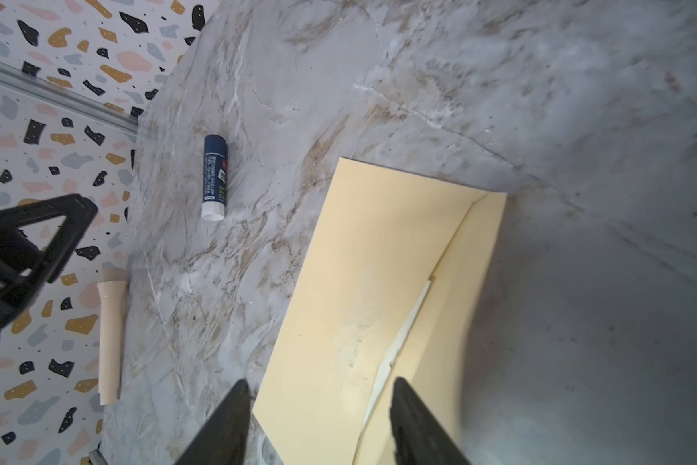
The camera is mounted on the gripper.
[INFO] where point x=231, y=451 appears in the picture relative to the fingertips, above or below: below
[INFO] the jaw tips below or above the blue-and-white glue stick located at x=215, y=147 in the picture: below
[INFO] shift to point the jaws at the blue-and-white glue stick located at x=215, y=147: left 0.124 metres, up 0.031 metres
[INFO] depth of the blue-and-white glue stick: 0.330 metres
